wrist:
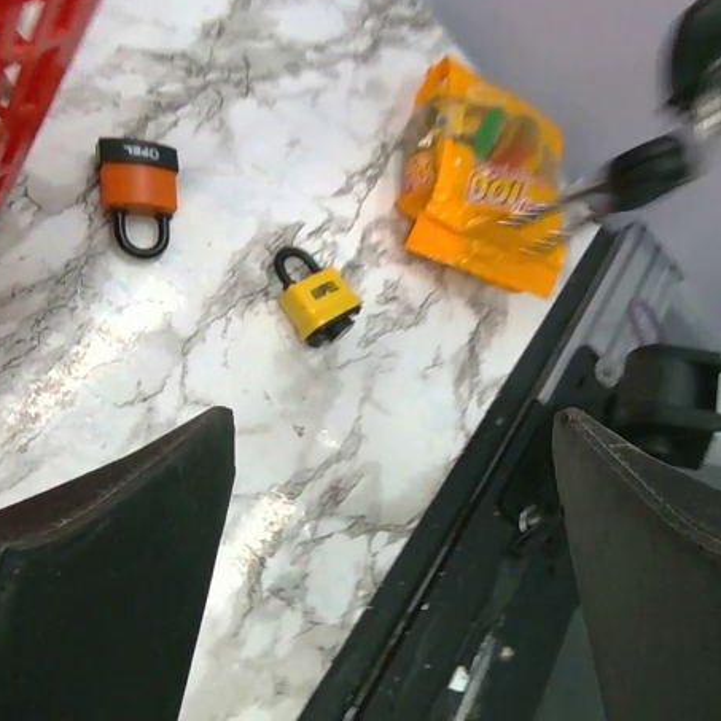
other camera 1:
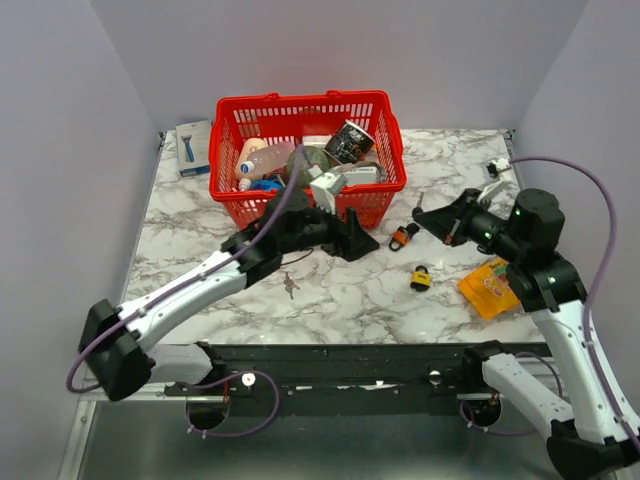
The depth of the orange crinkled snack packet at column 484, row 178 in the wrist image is 0.499 metres.
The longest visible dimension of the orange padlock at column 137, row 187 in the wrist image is 0.072 metres.
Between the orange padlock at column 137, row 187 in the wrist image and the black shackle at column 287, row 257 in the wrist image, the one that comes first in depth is the orange padlock.
